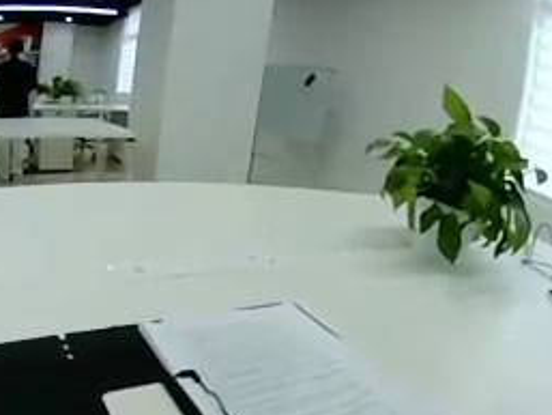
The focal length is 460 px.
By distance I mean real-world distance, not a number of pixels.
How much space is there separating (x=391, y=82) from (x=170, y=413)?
3.15 meters

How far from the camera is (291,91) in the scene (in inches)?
145.79

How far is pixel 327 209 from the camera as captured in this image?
4.103 feet

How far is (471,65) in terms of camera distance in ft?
8.63

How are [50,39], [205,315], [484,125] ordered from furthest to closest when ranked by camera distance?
[50,39] → [484,125] → [205,315]

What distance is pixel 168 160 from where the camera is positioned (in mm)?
2930

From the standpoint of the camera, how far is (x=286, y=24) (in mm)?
4076

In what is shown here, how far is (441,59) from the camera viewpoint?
2.81m

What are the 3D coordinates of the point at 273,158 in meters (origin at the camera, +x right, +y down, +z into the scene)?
(-0.012, -0.451, 4.107)

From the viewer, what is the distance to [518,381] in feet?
1.68

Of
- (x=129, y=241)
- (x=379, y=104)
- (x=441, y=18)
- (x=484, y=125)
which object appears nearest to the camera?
(x=129, y=241)

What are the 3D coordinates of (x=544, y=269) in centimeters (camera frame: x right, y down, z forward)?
(84.1, 13.3, 122.4)

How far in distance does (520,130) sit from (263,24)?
5.970ft

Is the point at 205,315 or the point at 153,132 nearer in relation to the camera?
the point at 205,315

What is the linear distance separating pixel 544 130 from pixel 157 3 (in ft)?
8.32

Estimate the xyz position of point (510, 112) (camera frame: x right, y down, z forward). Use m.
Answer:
(1.398, -0.637, 2.422)

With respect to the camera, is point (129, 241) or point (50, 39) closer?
point (129, 241)

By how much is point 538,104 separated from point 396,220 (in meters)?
1.69

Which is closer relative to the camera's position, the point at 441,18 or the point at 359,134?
the point at 441,18

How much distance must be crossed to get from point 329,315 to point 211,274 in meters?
0.18

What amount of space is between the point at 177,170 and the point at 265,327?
2608 mm

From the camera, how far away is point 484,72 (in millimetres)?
2560

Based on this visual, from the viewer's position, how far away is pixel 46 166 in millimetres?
4641
